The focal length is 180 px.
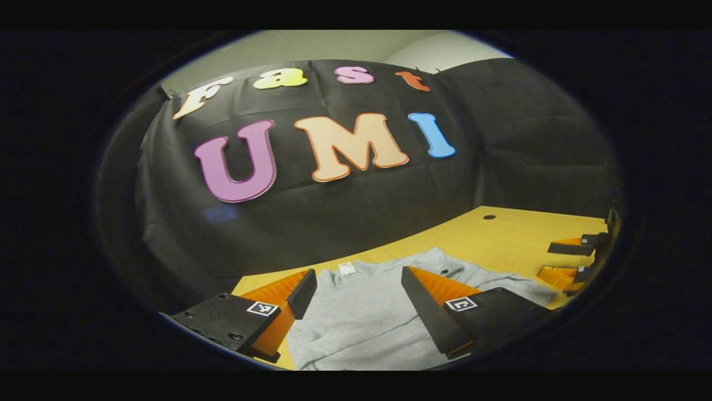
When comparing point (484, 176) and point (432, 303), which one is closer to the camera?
point (432, 303)

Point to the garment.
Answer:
(361,323)

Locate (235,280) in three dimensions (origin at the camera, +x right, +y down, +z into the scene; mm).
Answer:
(-425, 303, 464)

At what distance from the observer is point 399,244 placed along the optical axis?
1.973 ft

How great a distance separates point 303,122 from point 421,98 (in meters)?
0.513

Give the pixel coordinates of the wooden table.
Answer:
(500,234)

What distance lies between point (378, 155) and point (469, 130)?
0.519 metres

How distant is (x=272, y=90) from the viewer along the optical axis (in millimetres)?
459

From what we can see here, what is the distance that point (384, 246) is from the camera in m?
0.617

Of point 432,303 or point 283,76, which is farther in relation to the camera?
point 283,76

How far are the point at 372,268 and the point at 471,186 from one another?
24.14 inches

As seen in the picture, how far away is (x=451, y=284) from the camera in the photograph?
88 mm

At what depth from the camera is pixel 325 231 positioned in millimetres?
567

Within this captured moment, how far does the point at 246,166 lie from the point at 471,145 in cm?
92.2

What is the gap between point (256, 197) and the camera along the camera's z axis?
47.9cm

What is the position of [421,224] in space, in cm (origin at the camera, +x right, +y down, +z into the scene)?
(24.6, 8.4, 63.5)

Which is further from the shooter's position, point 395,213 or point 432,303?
point 395,213

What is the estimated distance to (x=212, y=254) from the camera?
0.433m

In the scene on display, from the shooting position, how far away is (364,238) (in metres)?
0.605
